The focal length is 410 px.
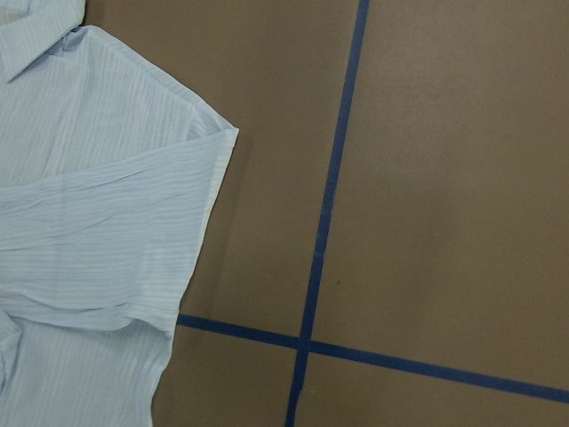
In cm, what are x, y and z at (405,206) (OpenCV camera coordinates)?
(10.5, -0.5, 36.1)

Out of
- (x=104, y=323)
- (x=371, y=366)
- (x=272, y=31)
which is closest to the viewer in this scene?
(x=371, y=366)

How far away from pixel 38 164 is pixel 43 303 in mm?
137

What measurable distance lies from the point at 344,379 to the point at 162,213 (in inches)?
8.59

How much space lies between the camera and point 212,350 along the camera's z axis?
1.175 feet

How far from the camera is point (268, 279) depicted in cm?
36.3

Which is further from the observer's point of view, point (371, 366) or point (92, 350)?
point (92, 350)

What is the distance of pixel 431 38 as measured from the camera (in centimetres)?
38.4

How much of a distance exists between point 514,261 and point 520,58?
7.24 inches

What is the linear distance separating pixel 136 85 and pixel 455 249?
338mm

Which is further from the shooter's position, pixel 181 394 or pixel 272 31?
pixel 272 31

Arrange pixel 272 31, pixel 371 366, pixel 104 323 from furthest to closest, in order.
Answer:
pixel 272 31 → pixel 104 323 → pixel 371 366

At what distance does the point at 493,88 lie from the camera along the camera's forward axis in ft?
1.21

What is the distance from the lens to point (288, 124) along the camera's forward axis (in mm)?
385

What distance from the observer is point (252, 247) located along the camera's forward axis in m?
0.37

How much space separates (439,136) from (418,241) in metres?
0.10

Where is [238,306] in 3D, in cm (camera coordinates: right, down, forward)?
(-4.1, 8.3, 36.2)

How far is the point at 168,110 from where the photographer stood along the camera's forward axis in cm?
40.1

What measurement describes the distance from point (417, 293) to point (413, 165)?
0.11m

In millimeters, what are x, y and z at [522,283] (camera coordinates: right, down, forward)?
(196, 59, 340)

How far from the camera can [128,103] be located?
407mm

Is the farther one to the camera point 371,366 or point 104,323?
point 104,323

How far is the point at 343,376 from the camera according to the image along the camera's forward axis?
1.125 ft
